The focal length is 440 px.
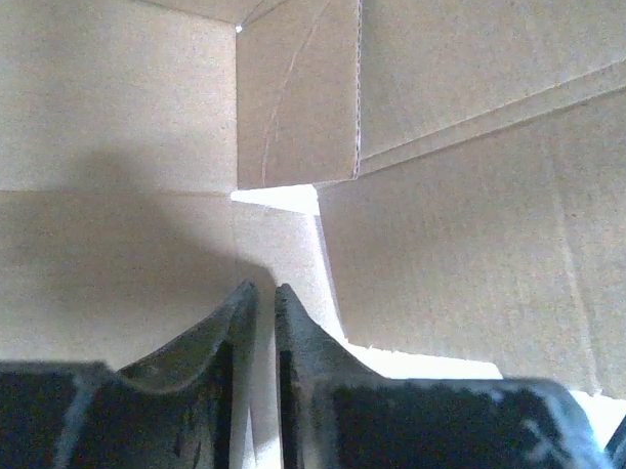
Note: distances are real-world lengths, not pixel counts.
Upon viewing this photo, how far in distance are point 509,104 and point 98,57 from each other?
0.113m

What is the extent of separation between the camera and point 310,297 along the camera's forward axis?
164 millimetres

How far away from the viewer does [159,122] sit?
0.451 ft

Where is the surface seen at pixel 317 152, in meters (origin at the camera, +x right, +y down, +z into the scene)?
(0.001, -0.023, 0.127)

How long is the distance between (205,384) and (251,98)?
101mm

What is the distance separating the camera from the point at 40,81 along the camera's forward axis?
0.392 ft

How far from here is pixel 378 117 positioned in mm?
121

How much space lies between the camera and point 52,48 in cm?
12.1

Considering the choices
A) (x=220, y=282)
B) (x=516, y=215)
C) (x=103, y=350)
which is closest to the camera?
(x=516, y=215)

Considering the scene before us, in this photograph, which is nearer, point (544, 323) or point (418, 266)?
point (544, 323)

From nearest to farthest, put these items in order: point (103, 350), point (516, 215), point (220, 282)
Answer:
point (516, 215) < point (103, 350) < point (220, 282)

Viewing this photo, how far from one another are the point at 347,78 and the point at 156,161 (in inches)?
2.52

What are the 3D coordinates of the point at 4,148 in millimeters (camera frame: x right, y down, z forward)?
(-83, -23, 113)

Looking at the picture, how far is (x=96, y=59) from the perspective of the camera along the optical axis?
12.8 centimetres

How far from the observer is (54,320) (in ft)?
0.383

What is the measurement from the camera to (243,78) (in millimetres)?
147

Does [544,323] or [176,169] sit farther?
[176,169]

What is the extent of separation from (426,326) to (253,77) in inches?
3.67

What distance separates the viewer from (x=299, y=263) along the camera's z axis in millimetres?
163

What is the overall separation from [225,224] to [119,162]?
0.039 metres

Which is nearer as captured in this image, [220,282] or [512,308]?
[512,308]

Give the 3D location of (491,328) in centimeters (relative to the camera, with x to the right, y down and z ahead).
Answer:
(4.3, 2.3, 11.0)

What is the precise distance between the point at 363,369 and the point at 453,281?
0.156 ft
